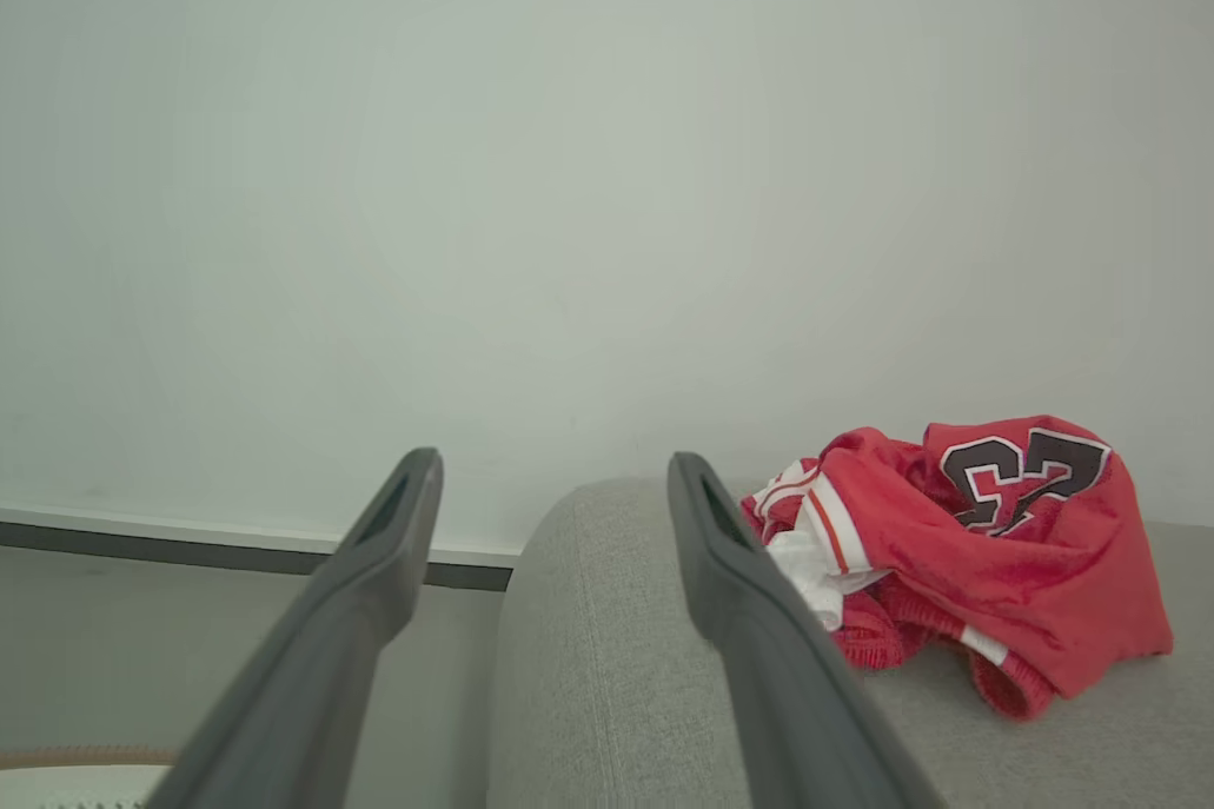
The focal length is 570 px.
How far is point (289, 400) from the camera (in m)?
0.690
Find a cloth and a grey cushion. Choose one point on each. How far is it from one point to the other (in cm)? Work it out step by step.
Cloth: at (1026, 577), depth ≈ 26.0 cm
Grey cushion: at (1135, 734), depth ≈ 26.2 cm
Gap across the image ≈ 10.3 cm
Depth gap = 26.2 - 26.0 = 0.2 cm
Total distance = √(gap across the image² + depth gap²) = √(10.3² + 0.2²) = 10.3 cm
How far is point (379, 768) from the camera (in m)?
0.576
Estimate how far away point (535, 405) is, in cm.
71.4
